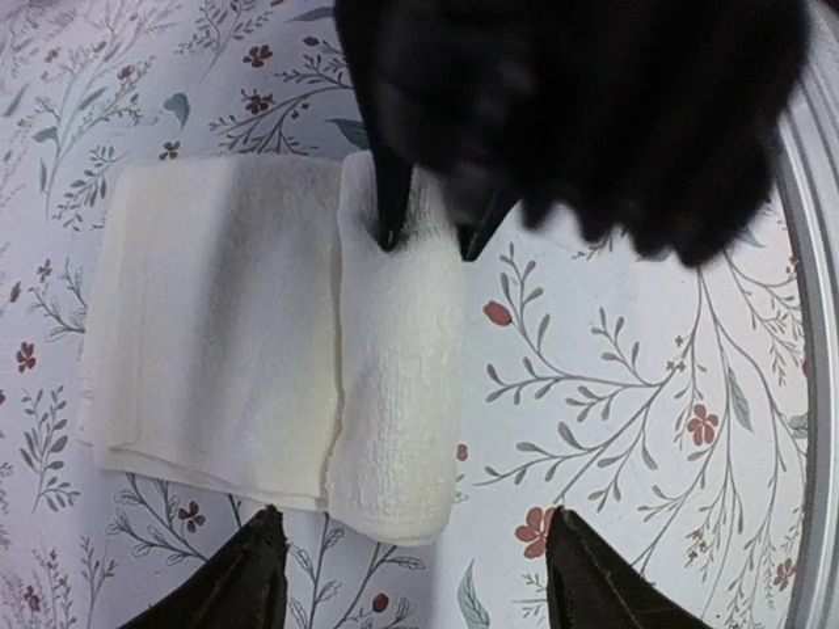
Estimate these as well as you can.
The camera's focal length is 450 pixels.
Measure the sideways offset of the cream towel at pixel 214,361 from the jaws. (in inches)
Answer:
left 3.0in
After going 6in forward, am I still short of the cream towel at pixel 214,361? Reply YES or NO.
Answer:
NO
